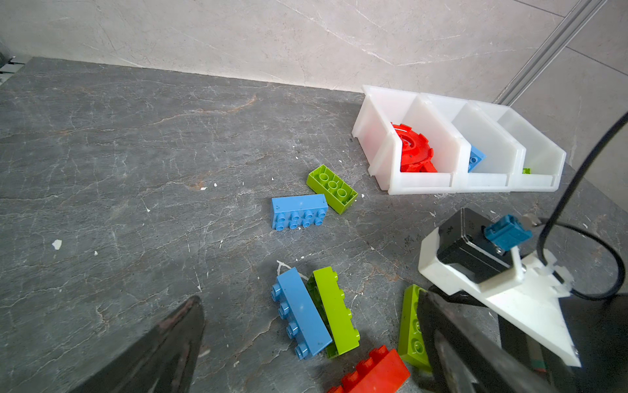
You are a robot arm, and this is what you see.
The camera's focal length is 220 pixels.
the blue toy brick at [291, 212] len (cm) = 6
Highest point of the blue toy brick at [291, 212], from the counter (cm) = 3
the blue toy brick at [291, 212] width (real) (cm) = 3
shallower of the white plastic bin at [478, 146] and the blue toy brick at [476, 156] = blue toy brick
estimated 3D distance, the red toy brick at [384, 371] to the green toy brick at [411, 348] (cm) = 4
